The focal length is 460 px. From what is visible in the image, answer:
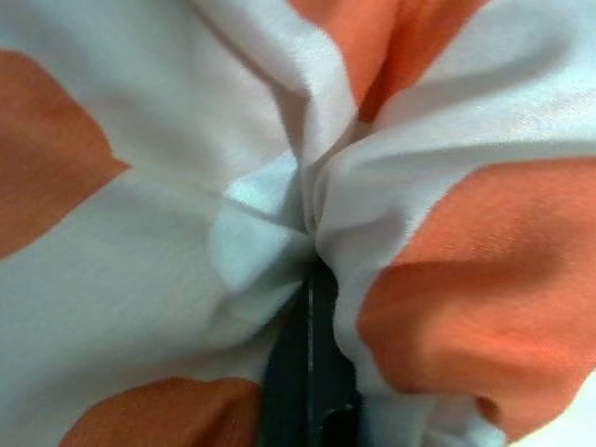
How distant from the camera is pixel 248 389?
0.241 feet

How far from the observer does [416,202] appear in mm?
60

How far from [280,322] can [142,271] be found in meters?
0.03

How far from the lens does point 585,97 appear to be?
6.9 cm

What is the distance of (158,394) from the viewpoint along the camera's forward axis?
0.08m

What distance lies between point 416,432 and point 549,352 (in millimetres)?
21

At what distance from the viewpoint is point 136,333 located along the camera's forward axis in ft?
0.23

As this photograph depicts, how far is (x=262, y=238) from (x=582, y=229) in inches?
1.98

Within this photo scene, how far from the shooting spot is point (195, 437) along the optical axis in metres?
0.07

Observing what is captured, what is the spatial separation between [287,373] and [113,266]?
1.23 inches

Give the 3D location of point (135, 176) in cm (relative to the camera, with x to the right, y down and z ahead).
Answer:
(-2.5, -0.7, 7.2)

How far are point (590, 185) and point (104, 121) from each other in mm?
73

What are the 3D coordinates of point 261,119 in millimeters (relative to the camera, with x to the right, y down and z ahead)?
(-6, -18, 80)

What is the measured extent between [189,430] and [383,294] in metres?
0.04

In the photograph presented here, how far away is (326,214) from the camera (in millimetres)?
73

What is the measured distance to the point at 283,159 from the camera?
83mm

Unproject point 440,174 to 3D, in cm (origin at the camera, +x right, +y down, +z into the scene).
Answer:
(1.9, -0.7, 6.1)

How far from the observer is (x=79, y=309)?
0.07 meters
